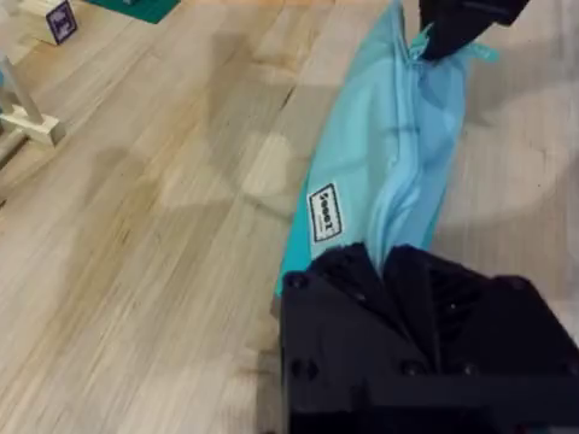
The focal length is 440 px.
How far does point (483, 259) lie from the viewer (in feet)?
0.976

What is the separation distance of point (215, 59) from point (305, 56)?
3.22 inches

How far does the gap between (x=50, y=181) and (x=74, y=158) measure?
0.025 meters

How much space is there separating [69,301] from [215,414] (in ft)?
0.361

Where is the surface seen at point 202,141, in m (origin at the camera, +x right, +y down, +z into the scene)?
(-0.067, -0.058, 0.335)

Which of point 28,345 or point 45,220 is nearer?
point 28,345

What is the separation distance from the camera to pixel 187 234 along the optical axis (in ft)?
0.949

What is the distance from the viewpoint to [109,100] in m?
0.351

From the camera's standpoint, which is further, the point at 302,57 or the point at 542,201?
the point at 302,57

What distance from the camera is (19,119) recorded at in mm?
311

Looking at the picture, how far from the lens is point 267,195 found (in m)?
0.312

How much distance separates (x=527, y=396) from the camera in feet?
0.289

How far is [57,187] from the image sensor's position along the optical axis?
301 mm

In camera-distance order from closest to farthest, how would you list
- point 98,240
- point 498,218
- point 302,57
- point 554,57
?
point 98,240
point 498,218
point 302,57
point 554,57

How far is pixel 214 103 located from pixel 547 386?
319 mm

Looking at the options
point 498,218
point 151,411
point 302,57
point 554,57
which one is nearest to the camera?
point 151,411

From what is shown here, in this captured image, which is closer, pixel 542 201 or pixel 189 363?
pixel 189 363

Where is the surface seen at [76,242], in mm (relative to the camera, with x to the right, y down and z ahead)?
(-138, 17, 279)

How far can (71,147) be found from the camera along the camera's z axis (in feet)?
1.057

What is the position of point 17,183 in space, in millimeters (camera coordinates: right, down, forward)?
(-190, -23, 301)

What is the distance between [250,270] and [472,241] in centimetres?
15.3

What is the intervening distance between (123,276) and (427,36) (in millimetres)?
227

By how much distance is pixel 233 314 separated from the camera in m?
0.262
